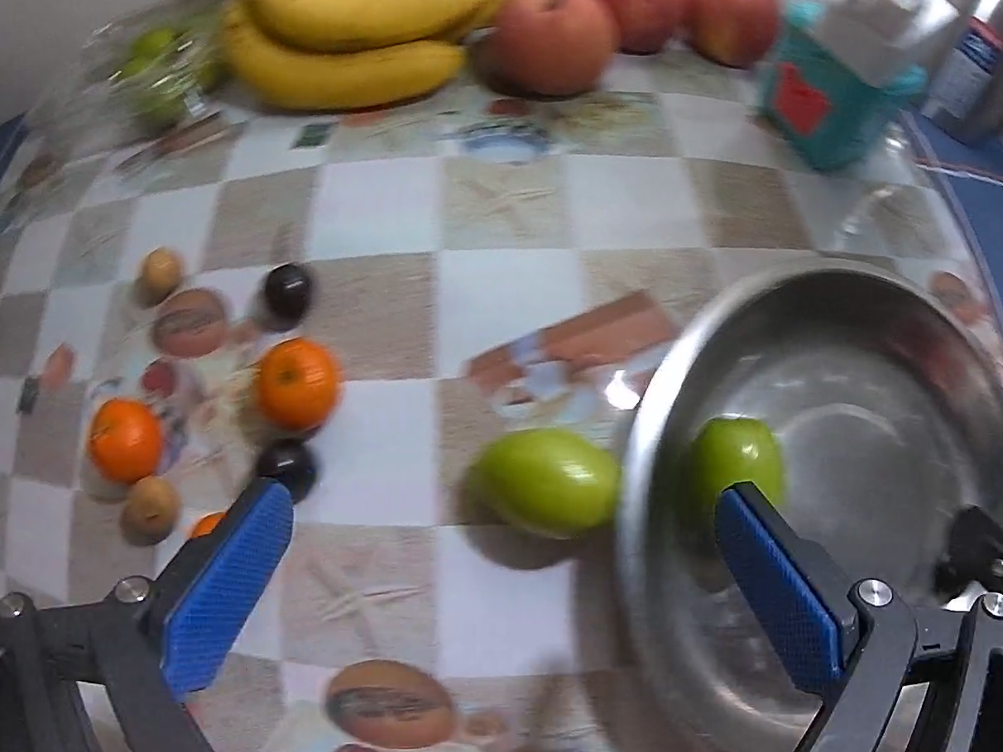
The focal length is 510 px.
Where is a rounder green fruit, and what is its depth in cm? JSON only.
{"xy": [552, 483], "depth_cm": 16.4}
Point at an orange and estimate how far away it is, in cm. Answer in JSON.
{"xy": [124, 438], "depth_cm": 17.2}
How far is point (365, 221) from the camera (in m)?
0.246
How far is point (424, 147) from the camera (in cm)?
26.7
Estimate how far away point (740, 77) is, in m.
0.304
